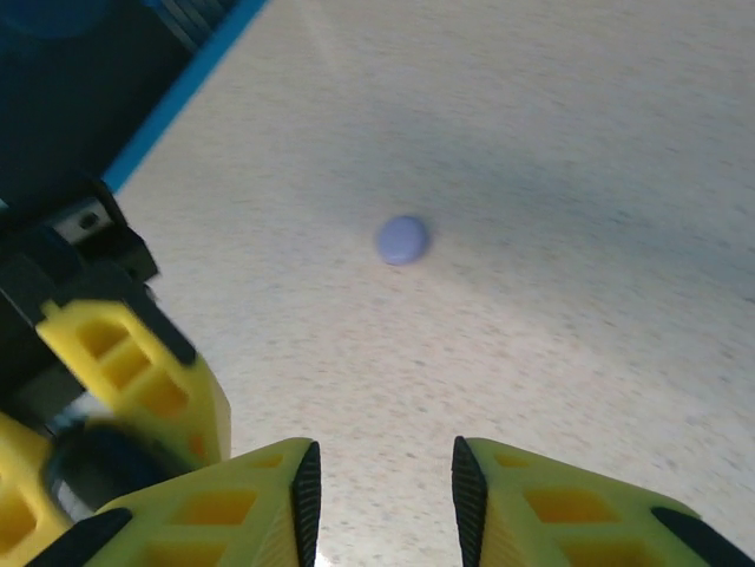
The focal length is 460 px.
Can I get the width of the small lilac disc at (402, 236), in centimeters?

~4.7cm.

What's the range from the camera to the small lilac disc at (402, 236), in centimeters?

~42.4cm.

